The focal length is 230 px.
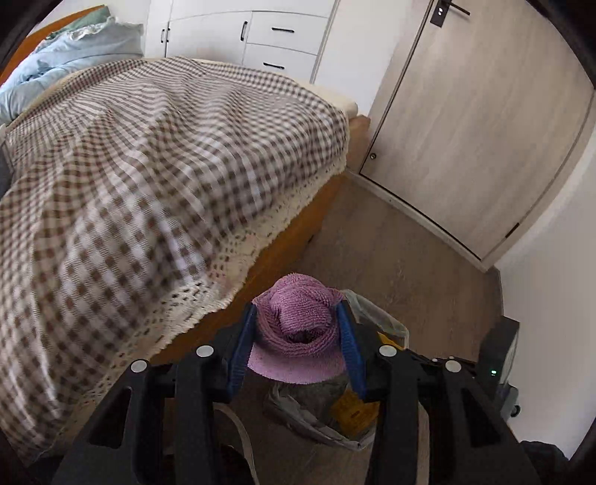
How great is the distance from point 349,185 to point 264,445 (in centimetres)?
103.3

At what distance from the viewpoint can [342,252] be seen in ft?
2.50

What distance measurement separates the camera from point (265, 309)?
0.393 ft

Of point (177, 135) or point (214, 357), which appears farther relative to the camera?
point (177, 135)

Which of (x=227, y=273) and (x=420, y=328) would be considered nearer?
(x=227, y=273)

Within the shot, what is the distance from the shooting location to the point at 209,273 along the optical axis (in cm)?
15.1

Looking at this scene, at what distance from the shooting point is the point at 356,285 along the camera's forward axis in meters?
0.69

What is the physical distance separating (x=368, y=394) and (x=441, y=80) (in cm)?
99.1

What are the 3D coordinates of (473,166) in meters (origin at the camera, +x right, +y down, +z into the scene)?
(0.735, -0.348, 0.684)

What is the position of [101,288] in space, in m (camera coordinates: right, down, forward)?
(-0.111, 0.022, 0.096)

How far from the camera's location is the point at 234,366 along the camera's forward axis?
0.235ft

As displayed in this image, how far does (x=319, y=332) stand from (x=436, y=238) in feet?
3.56

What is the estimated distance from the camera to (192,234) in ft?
0.46

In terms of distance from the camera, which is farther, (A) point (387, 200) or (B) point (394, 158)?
(A) point (387, 200)

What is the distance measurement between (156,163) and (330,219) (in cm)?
75.1

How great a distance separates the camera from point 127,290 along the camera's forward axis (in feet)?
0.36

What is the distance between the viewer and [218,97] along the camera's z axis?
0.25 m

